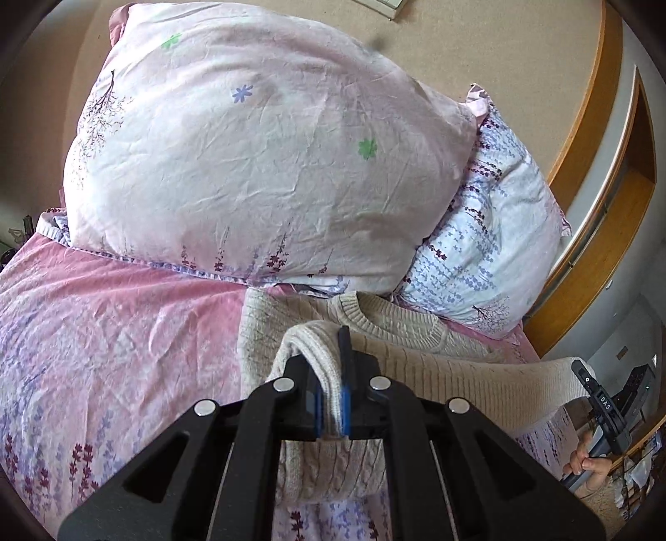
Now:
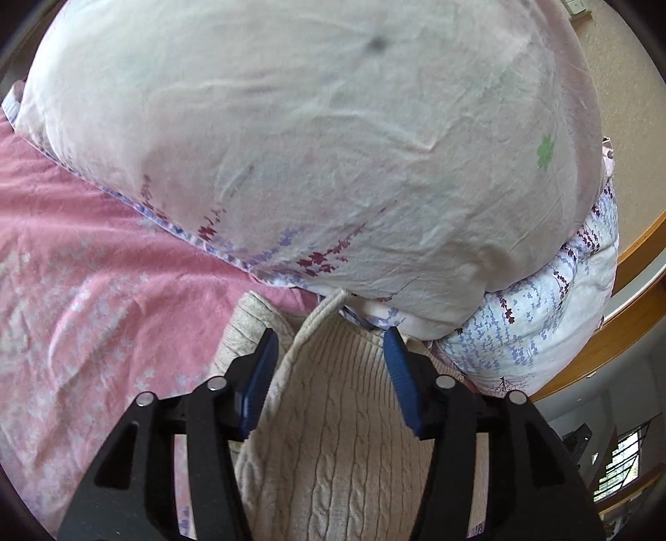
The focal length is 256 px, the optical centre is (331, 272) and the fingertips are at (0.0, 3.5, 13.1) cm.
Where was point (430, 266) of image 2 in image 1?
[333, 240]
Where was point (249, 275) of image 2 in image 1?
[248, 286]
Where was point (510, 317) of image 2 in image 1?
[442, 255]
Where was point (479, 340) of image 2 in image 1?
[427, 281]
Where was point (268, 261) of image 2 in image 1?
[253, 271]
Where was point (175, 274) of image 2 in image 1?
[208, 295]
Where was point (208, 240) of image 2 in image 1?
[220, 271]
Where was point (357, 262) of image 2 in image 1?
[293, 253]
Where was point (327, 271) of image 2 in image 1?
[283, 264]
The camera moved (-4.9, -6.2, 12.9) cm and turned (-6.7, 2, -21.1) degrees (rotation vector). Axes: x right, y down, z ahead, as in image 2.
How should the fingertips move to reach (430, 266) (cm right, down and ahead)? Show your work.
In image 1: (333, 240)
Lens distortion: small
Corrected for the turn = (333, 240) rotated by (6.7, -2, 21.1) degrees = (341, 211)
Parallax in x = 341 - 430 = -89 px
Pixels from centre = 341 - 331 = 10 px
Depth = (focal length × move right - pixels from centre × move ahead) / parallax = (256 × (-4.9) - 10 × 12.9) / (-89) = (-1254.4 - 129) / (-89) = -1383.4 / (-89) = 15.5 cm
Right of the camera ≈ 6.3 cm
Down from the camera ≈ -0.3 cm
From the fingertips = (right, down, depth) - fingertips = (6.3, -0.3, 15.5) - (0.0, 3.5, 13.1) = (6.3, -3.8, 2.4) cm
If I closed now, would that point be between the fingertips? no
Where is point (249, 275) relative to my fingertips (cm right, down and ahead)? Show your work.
In image 1: (248, 286)
Lens distortion: small
Corrected for the turn = (248, 286) rotated by (6.7, -2, 21.1) degrees = (244, 224)
Parallax in y = 224 - 275 = -51 px
Pixels from centre = 224 - 272 = -48 px
Depth = (focal length × move down - pixels from centre × move ahead) / parallax = (256 × (-6.2) - (-48) × 12.9) / (-51) = (-1587.2 - (-619.2)) / (-51) = -968 / (-51) = 19.0 cm
Right of the camera ≈ -6.3 cm
Down from the camera ≈ 0.3 cm
From the fingertips = (right, down, depth) - fingertips = (-6.3, 0.3, 19.0) - (0.0, 3.5, 13.1) = (-6.3, -3.2, 5.9) cm
If I closed now, would that point be between the fingertips? no
